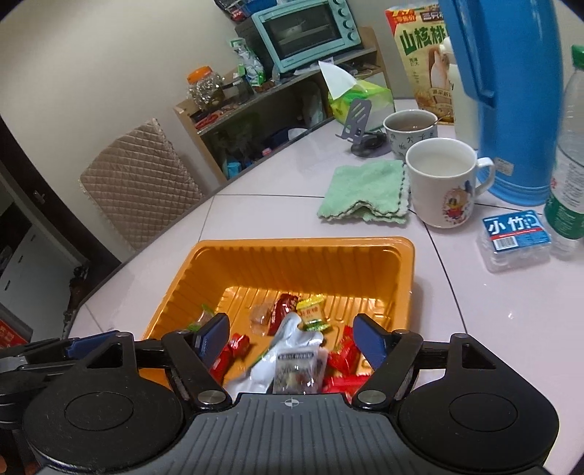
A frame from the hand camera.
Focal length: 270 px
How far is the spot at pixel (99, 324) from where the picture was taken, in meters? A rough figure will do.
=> ~0.45 m
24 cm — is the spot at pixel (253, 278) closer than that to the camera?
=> No
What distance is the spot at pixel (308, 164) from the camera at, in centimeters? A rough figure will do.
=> ~51 cm
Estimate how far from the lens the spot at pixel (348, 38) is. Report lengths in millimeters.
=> ~916 mm
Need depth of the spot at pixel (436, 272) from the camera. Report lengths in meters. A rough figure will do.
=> ~0.26 m
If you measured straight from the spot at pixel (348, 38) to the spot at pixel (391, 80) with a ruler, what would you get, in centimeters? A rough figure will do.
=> ~28 cm
